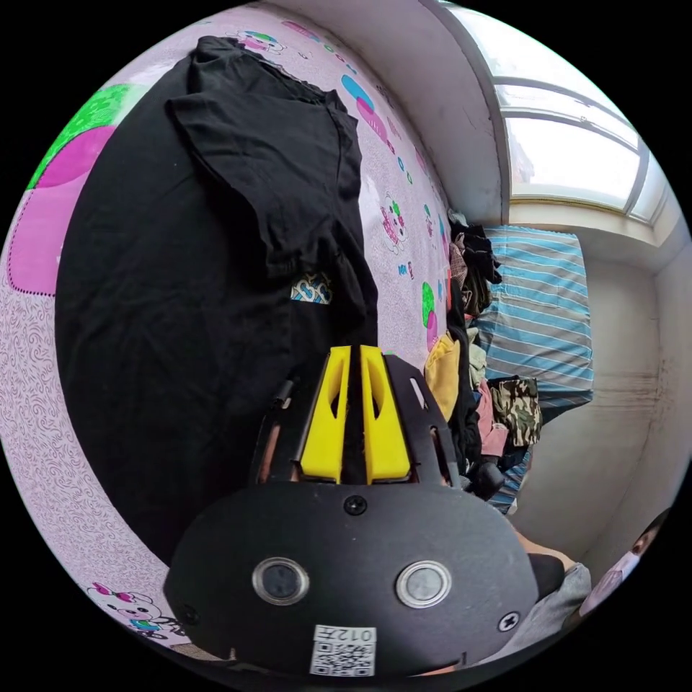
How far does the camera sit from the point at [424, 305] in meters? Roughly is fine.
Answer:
Somewhere near 0.55m.
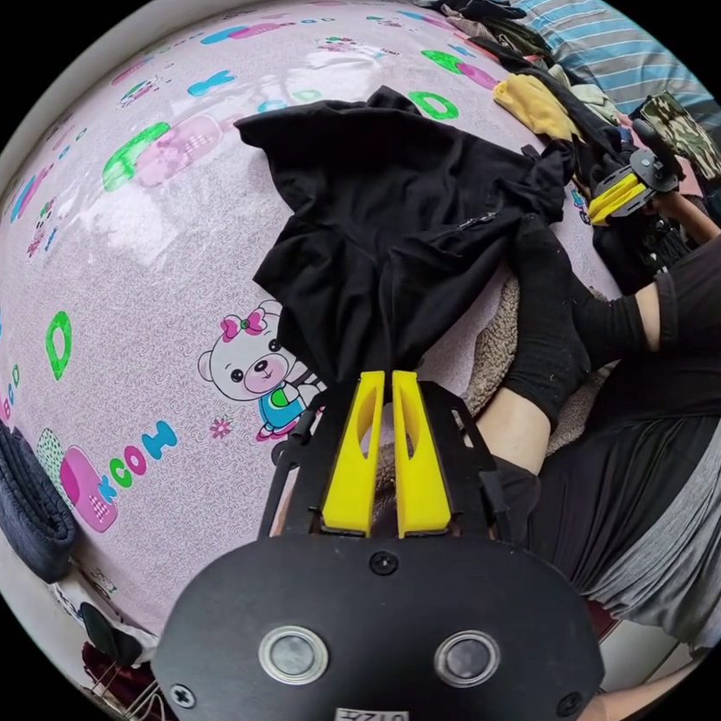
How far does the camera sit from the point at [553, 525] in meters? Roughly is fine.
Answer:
Somewhere near 0.18m.
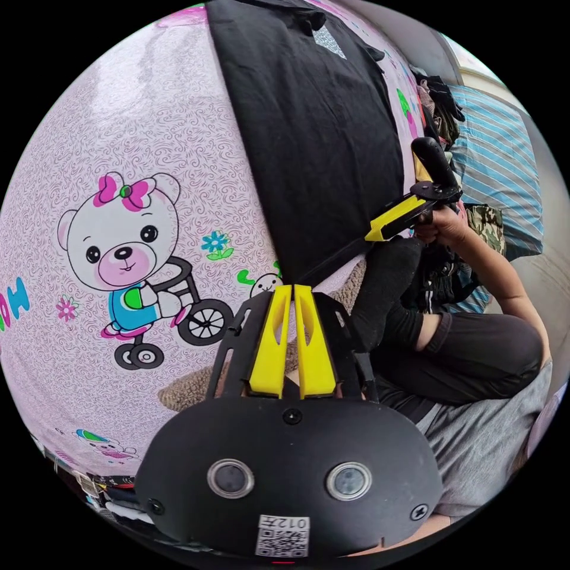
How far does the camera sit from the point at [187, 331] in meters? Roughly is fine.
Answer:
Somewhere near 0.16m.
